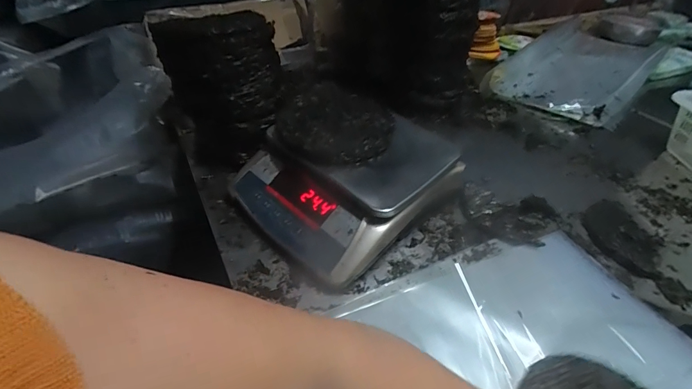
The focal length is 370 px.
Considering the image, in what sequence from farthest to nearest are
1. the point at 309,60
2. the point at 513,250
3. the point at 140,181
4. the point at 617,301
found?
the point at 309,60 > the point at 140,181 > the point at 513,250 > the point at 617,301

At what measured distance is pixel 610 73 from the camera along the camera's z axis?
3.666 ft

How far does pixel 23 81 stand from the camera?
792 millimetres

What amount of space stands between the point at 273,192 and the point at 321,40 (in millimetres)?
630

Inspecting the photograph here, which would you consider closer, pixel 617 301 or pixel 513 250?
pixel 617 301

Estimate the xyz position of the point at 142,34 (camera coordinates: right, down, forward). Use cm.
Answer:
(-48.7, -38.1, 88.8)

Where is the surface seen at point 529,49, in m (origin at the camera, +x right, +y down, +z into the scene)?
(0.531, -0.420, 1.075)

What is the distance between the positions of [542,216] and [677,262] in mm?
197

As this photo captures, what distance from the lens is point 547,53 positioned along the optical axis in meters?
1.164

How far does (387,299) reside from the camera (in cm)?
50.9

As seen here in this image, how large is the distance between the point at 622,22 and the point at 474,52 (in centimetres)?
60.2

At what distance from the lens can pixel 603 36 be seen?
53.19 inches

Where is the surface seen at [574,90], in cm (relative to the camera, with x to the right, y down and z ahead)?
(63.1, -28.7, 102.9)

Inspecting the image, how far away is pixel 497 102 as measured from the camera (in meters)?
0.975

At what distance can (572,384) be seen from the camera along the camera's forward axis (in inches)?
12.89

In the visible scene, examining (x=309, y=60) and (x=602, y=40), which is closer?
(x=309, y=60)

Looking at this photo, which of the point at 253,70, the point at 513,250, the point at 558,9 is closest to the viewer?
the point at 513,250

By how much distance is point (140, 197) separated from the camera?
846 millimetres

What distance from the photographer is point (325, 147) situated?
59.2 cm

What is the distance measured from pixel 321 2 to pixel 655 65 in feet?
3.306

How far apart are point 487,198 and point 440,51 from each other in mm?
347

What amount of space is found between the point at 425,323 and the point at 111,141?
0.758m

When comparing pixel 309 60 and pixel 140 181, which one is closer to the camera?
pixel 140 181
